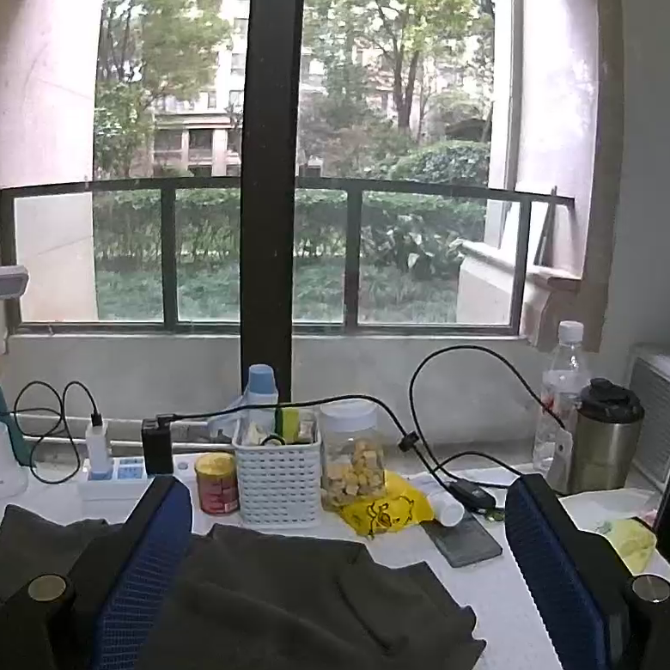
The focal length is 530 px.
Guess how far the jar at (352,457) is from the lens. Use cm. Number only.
58.1
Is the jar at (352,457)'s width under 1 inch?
No.
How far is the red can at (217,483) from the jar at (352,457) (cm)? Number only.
16.4
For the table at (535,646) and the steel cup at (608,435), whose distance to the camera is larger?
steel cup
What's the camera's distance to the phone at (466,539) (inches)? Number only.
21.9
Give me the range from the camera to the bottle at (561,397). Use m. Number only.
0.617
